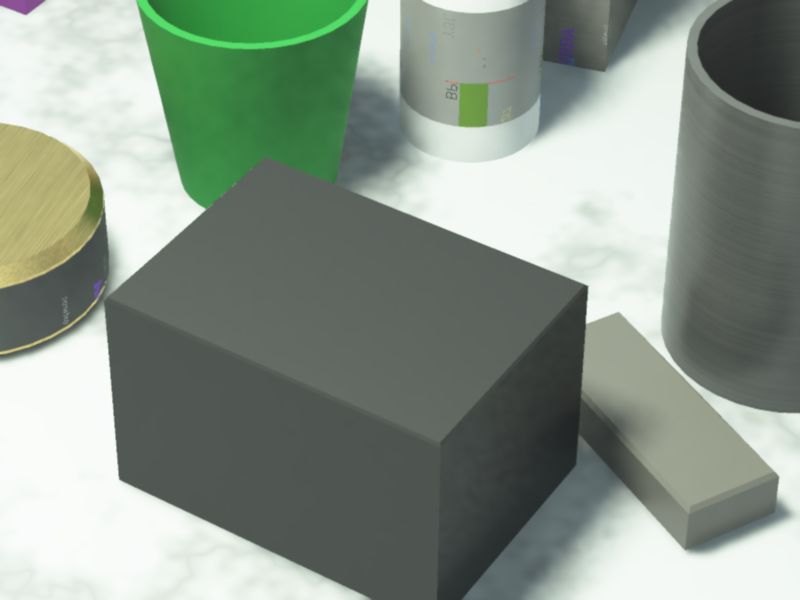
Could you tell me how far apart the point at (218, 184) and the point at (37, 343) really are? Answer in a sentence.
distance from the point at (218, 184) to the point at (37, 343) is roughly 3.4 inches
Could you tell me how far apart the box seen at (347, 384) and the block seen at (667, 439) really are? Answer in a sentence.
distance from the box seen at (347, 384) to the block seen at (667, 439) is roughly 4.4 inches
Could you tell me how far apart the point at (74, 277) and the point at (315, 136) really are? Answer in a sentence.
distance from the point at (74, 277) to the point at (315, 136) is roughly 3.7 inches
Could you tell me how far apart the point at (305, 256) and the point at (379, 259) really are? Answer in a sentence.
distance from the point at (305, 256) to the point at (379, 259) is roughly 0.8 inches
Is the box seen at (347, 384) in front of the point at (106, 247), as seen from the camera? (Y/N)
Y.
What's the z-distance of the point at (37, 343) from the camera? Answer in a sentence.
The camera sees the point at (37, 343) at a depth of 32.7 inches.
